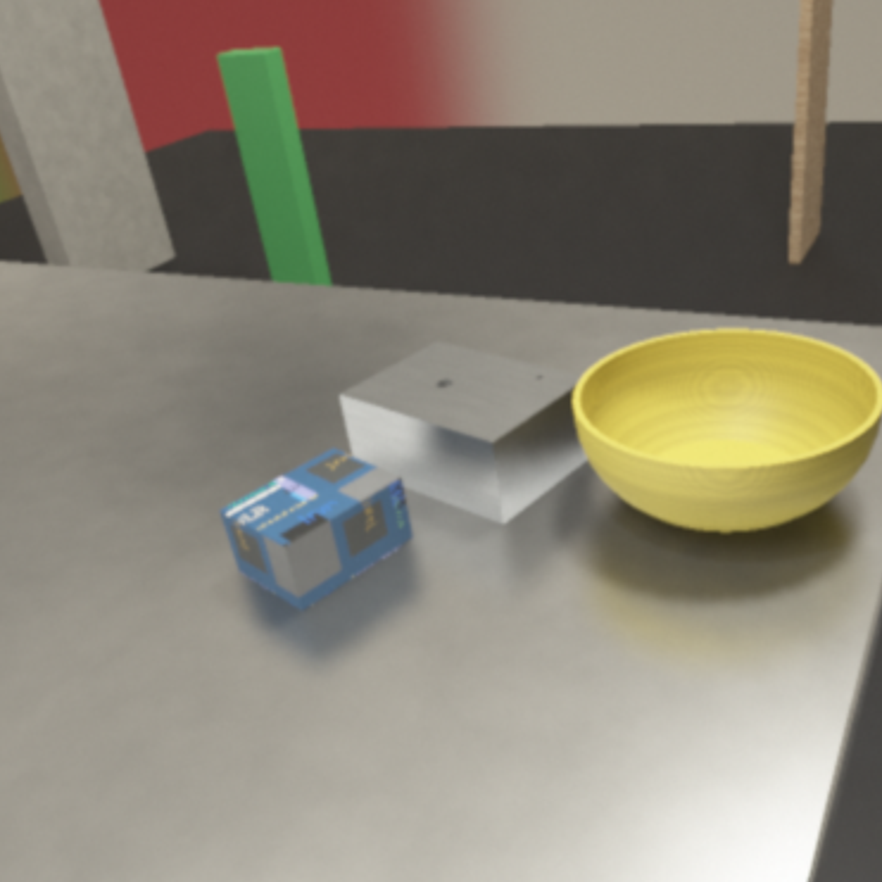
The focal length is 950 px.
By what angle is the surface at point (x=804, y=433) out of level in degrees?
roughly 43°

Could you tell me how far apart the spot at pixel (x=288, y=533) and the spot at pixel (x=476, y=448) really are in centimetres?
roughly 11 centimetres

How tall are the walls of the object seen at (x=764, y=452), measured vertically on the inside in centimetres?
roughly 6 centimetres

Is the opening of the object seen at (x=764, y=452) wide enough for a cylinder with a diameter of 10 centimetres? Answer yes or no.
yes

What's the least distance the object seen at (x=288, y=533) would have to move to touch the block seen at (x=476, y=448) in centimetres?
roughly 3 centimetres

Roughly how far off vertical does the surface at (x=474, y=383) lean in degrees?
roughly 90°

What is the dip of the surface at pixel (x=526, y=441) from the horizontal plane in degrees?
roughly 90°

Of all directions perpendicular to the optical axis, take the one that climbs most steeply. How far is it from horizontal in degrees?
roughly 62°

